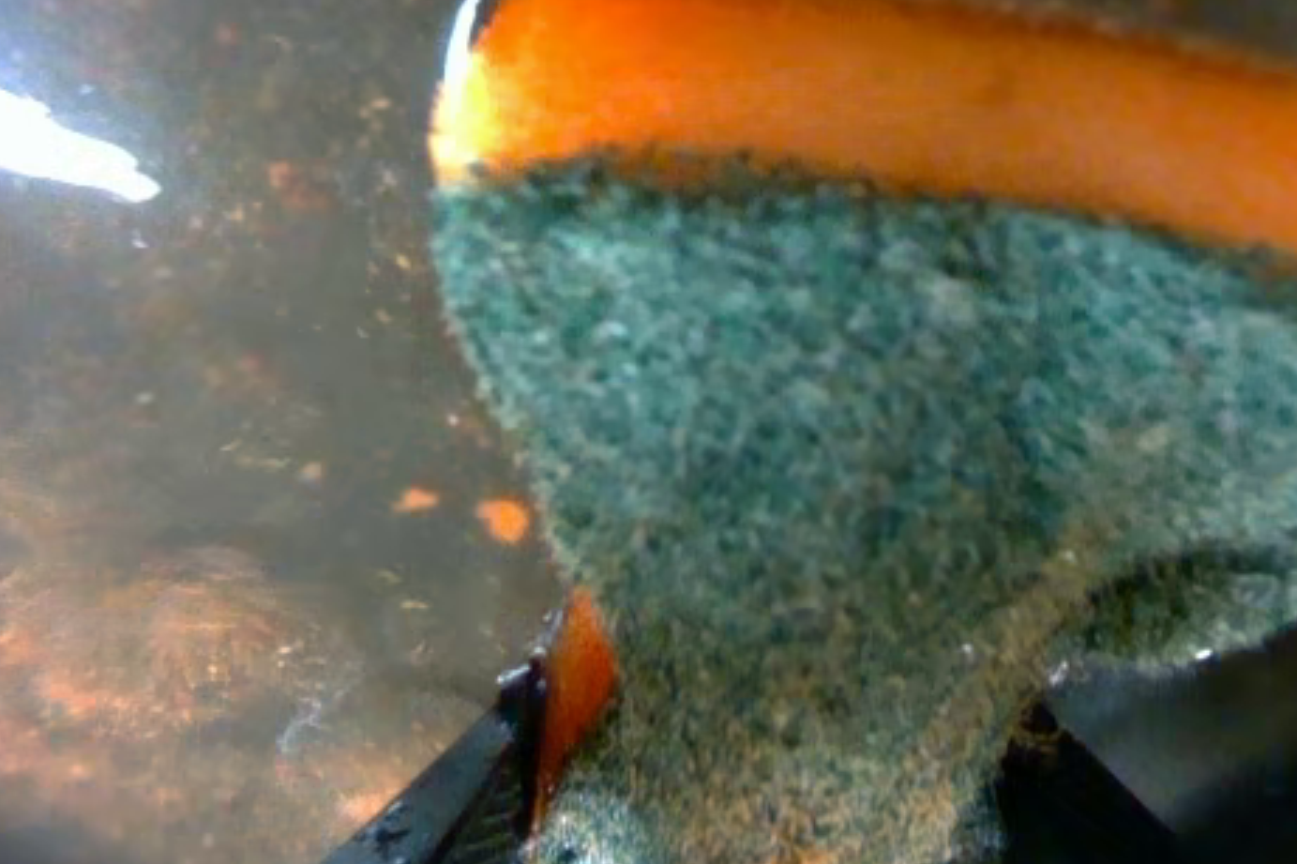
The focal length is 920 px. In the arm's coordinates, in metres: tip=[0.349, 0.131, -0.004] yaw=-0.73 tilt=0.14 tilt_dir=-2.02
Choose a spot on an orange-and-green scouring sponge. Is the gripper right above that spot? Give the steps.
Orange-and-green scouring sponge: at (986, 319)
Where the gripper would land: (762, 695)
Offset right in the picture ~ 0.014 m
Offset up in the picture ~ 0.054 m
Picture right, in the arm's axes = (cos(yaw), sin(yaw)) = (cos(-0.73), sin(-0.73)) = (0.745, -0.667)
Picture up, in the arm's axes = (-sin(yaw), cos(yaw)) = (0.667, 0.745)
Move = offset right * picture right + offset up * picture up = 0.014 * (0.745, -0.667) + 0.054 * (0.667, 0.745) = (0.046, 0.031) m
Target = tip + move = (0.349, 0.131) + (0.046, 0.031) = (0.395, 0.162) m
Distance to move = sqrt(0.046**2 + 0.031**2) = 0.055 m
Lined up (within 0.02 m)? 0.055 >= 0.02, so no
